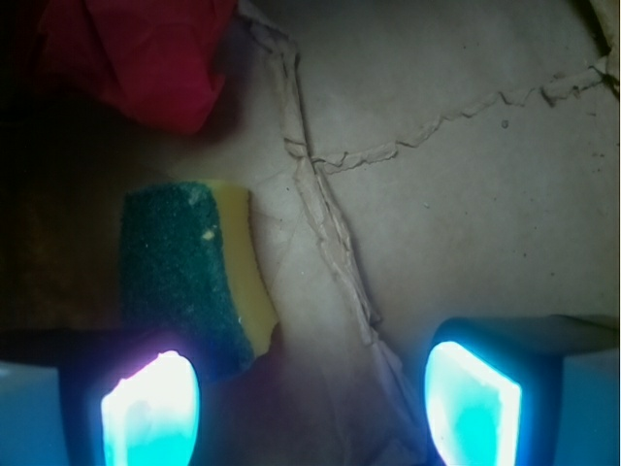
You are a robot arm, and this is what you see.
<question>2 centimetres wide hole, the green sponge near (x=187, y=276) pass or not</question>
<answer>no</answer>
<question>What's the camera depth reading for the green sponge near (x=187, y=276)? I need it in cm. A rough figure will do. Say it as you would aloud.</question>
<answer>eight centimetres</answer>
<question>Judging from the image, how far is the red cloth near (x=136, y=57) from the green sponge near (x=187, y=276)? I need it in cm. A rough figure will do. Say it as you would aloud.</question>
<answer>five centimetres</answer>
